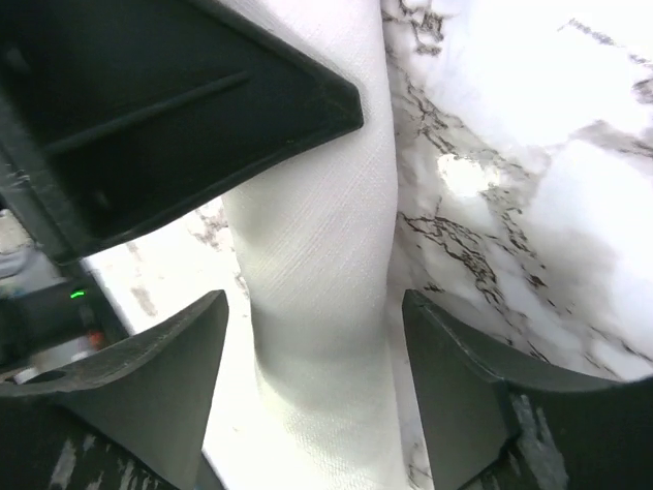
[INFO] the surface at (472,118) camera distance: 12.3 cm
[INFO] larger camera distance the surface at (420,465) or the surface at (209,20): the surface at (420,465)
[INFO] 3D dist the surface at (344,68) to the surface at (54,59): 7.1 cm
[INFO] deeper of the surface at (344,68) and the surface at (508,354): the surface at (344,68)
[INFO] the surface at (54,59) depth (from camera): 8.3 cm
[INFO] the surface at (502,234) distance from viewpoint: 12.6 cm
